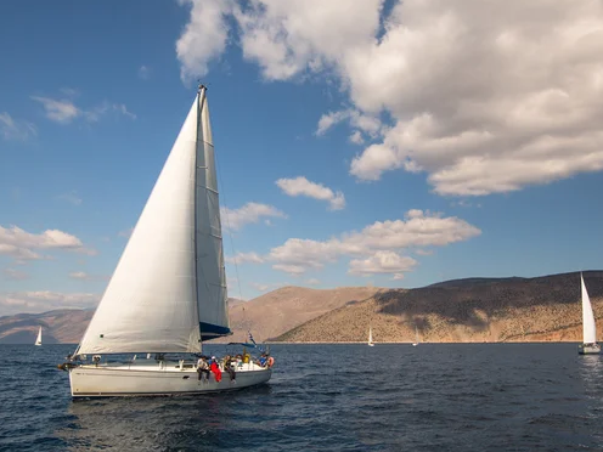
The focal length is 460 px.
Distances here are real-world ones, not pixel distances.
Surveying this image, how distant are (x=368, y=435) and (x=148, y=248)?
19.4m

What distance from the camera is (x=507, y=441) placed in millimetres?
21045

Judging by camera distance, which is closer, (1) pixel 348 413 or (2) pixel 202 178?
(1) pixel 348 413

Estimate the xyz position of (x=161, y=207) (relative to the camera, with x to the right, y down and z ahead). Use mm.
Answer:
(-10147, -1358, 33445)

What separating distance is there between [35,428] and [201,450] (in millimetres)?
10524

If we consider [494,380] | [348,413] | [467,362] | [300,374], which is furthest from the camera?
[467,362]

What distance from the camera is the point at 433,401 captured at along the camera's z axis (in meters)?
32.9

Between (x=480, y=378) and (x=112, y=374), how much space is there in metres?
36.7

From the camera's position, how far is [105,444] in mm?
21481

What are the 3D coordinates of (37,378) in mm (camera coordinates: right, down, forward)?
(-28636, 16559, 50565)

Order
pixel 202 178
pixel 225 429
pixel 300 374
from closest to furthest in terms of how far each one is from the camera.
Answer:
pixel 225 429
pixel 202 178
pixel 300 374

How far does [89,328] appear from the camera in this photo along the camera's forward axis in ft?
101

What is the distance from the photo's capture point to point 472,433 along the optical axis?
22.9 metres

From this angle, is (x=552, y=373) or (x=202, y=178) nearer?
(x=202, y=178)

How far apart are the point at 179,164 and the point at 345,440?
2247cm

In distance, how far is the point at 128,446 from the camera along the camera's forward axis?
21.2m

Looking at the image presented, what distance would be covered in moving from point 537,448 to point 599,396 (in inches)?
757

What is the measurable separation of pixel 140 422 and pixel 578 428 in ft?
77.7

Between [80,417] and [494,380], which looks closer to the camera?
[80,417]

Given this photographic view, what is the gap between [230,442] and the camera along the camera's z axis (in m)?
22.0

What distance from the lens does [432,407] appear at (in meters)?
30.3

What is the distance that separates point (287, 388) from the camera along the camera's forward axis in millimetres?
41637

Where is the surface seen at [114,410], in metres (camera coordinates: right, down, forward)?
(-11.46, 11.33, 28.46)
